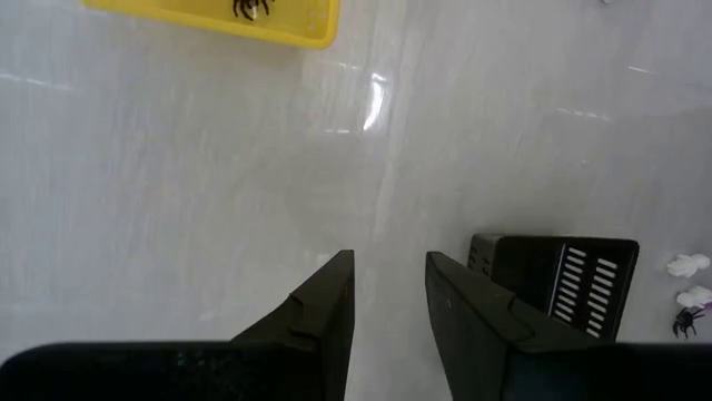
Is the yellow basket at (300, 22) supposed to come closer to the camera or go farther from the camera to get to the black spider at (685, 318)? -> farther
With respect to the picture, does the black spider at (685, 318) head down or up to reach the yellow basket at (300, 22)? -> up
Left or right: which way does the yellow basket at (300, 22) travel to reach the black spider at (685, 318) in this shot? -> right
